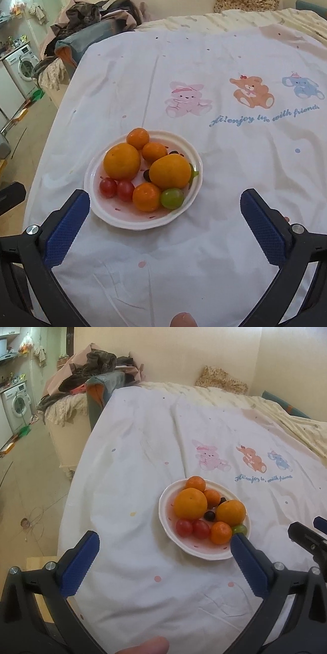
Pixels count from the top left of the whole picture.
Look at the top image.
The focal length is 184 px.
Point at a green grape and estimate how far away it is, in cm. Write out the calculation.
Position in the image: (172, 198)
Endpoints: (160, 201), (184, 197)
Span in pixels = sqrt((184 - 160)**2 + (201 - 197)**2) = 24 px
Physical span ~ 3.2 cm
Depth = focal length * physical span / span in pixels = 184 * 3.2 / 24 = 24.5 cm
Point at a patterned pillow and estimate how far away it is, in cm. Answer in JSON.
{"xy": [247, 0], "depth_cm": 114.0}
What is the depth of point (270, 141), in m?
0.295
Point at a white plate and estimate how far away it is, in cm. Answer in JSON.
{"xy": [112, 219], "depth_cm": 23.5}
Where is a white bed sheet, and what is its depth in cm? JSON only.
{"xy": [232, 167], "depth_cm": 27.9}
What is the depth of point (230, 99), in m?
0.394
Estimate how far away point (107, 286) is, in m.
0.172
